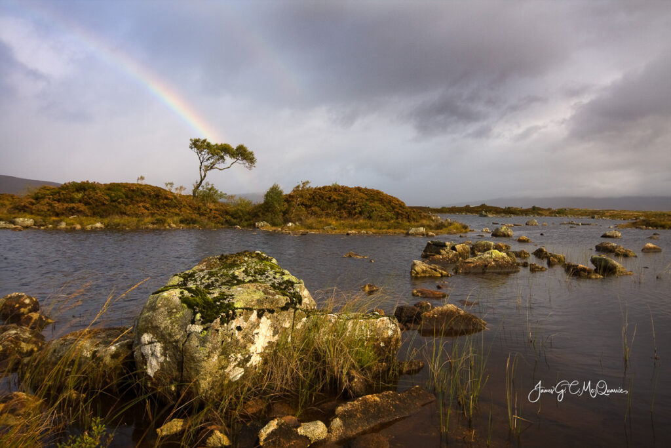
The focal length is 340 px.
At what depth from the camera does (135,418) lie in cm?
455

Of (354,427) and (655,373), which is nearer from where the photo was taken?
(354,427)

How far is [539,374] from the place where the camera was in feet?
19.6

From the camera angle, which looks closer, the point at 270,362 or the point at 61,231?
the point at 270,362

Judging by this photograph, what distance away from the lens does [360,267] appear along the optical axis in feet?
55.5

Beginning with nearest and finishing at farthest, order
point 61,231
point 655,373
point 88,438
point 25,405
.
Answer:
point 88,438 → point 25,405 → point 655,373 → point 61,231

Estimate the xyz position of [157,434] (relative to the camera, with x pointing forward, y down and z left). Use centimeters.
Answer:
(421, 263, 223)

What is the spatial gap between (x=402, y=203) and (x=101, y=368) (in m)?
48.8

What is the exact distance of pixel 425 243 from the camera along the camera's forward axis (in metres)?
29.1

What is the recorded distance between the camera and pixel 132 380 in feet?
16.4

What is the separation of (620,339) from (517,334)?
2.18 m

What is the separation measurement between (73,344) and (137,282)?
758 cm

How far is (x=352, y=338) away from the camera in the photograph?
5.86 m

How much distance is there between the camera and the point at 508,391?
14.6 ft

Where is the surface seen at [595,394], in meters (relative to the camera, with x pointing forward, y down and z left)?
(5.36, 2.71, -4.15)

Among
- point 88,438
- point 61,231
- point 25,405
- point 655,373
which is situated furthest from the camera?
point 61,231

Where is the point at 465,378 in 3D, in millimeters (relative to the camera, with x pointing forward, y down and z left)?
(5797, 2665, -2241)

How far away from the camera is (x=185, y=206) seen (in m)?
48.8

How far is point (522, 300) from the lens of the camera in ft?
36.0

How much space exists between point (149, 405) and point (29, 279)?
11.4 metres

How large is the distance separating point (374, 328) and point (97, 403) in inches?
175

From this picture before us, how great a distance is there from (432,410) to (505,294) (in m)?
8.42
